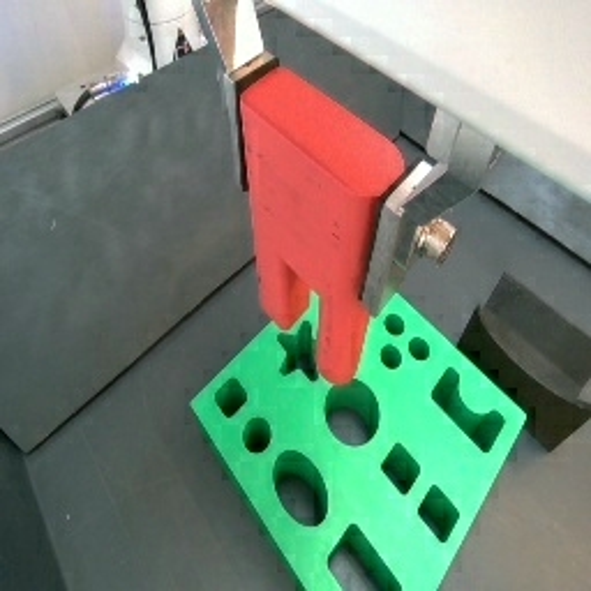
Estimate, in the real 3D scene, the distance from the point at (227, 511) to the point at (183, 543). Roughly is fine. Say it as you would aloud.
two inches
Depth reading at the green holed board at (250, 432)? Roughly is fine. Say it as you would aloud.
fourteen inches
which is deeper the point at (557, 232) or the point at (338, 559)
the point at (557, 232)
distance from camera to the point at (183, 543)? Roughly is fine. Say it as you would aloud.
thirteen inches
